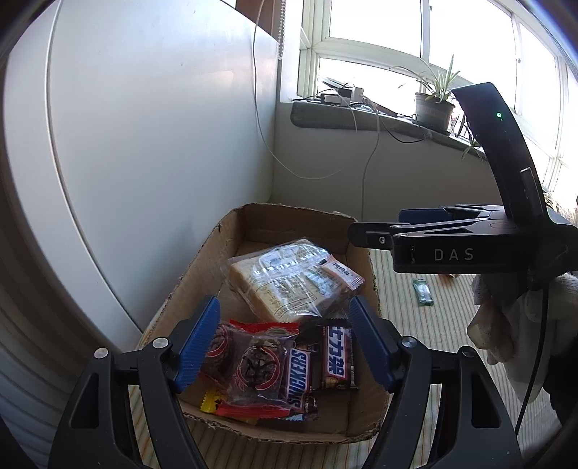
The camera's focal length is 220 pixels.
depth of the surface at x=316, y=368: 16.9 cm
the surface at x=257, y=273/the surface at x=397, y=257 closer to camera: the surface at x=397, y=257
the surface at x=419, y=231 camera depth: 10.3 cm
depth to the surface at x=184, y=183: 26.6 cm
